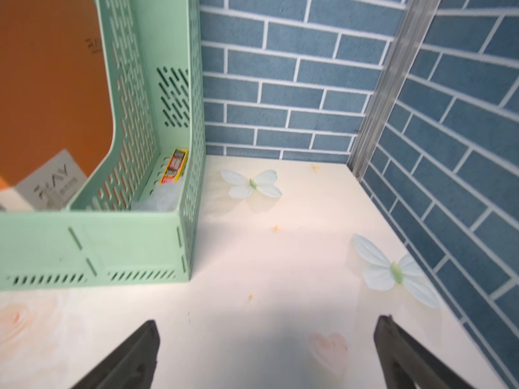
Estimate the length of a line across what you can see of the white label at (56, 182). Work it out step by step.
True span ≈ 5.4 cm
Opposite edges: (30, 203), (78, 166)
Apparent span = √((78 − 30)² + (203 − 166)²) = 61 px
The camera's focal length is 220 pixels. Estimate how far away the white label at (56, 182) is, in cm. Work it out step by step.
Distance = focal length × true span ÷ apparent span = 220 × 5.4 ÷ 61 = 19.5 cm
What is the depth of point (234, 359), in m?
0.186
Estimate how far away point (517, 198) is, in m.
0.233
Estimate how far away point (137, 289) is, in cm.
22.1
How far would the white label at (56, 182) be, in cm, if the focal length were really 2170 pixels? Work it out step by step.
Distance = focal length × true span ÷ apparent span = 2170 × 5.4 ÷ 61 = 192.1 cm
